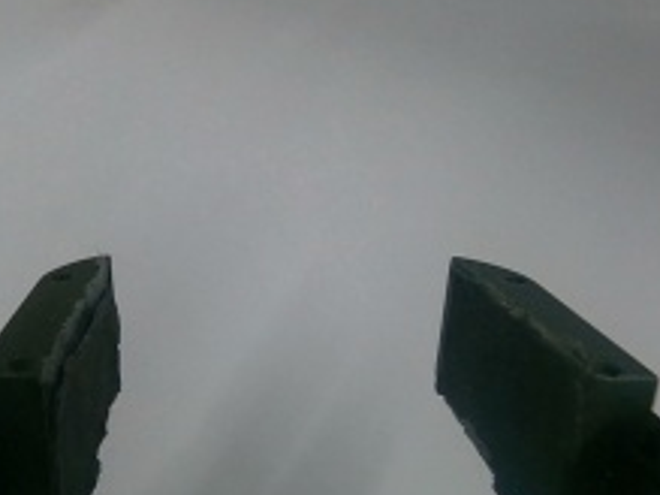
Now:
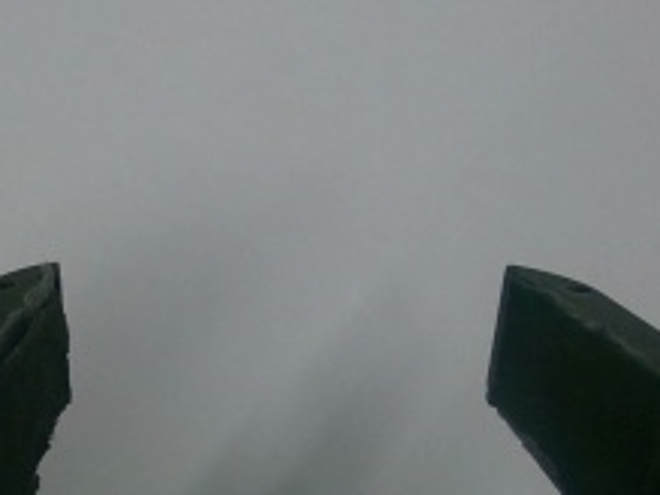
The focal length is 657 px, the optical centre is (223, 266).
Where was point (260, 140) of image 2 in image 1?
[202, 284]
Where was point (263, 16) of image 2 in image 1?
[195, 149]
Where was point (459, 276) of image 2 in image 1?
[399, 411]
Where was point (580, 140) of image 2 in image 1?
[497, 255]
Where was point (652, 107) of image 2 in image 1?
[558, 215]
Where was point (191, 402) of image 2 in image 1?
out of view
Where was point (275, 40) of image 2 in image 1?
[208, 174]
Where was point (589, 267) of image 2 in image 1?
hidden
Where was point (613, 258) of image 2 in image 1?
hidden
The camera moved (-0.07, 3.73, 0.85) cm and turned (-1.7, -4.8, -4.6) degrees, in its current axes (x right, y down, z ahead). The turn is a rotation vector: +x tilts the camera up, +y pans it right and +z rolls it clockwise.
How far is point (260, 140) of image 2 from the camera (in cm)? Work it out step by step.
Same point in image 1: (202, 284)
Lens distortion: small
With the camera's turn undone = (202, 284) rotated by (1.7, 4.8, 4.6) degrees = (256, 265)
Parallax in y = 265 - 140 = 125 px
Pixels from centre = 265 - 266 = -1 px
Depth = (focal length · move down - pixels from centre · move ahead) / parallax = (657 · 3.73 - (-1) · 0.85) / 125 = (2450.61 - (-0.85)) / 125 = 2451.46 / 125 = 19.6 cm
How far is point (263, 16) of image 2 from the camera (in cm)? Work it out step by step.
Same point in image 1: (195, 149)
Lens distortion: small
With the camera's turn undone = (195, 149) rotated by (1.7, 4.8, 4.6) degrees = (260, 129)
Parallax in y = 129 - 16 = 113 px
Pixels from centre = 129 - 266 = -137 px
Depth = (focal length · move down - pixels from centre · move ahead) / parallax = (657 · 3.73 - (-137) · 0.85) / 113 = (2450.61 - (-116.45)) / 113 = 2567.06 / 113 = 22.7 cm
